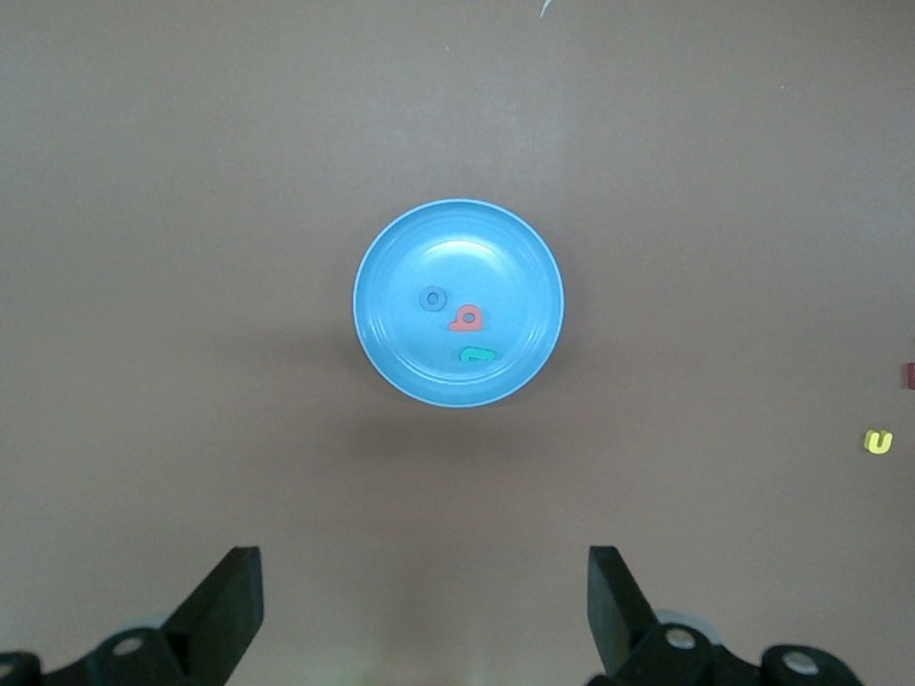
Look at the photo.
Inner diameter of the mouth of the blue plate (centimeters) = 19 cm
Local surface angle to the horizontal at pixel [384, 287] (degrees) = 20°
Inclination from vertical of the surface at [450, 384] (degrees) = 56°
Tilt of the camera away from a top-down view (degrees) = 12°
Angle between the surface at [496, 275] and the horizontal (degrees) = 3°
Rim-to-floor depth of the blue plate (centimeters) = 2 cm
